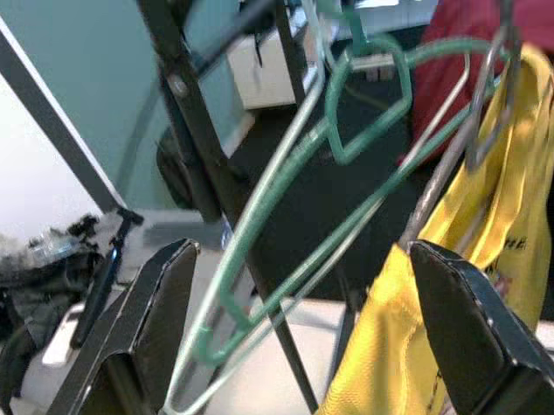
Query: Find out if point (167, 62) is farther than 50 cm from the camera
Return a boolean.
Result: False
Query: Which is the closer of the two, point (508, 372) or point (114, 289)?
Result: Point (508, 372)
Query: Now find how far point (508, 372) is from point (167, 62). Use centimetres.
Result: 24.2 cm
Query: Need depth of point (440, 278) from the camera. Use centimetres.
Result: 9.1 cm
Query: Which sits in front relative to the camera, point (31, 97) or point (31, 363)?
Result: Point (31, 363)
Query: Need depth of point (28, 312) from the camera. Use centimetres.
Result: 77.2 cm
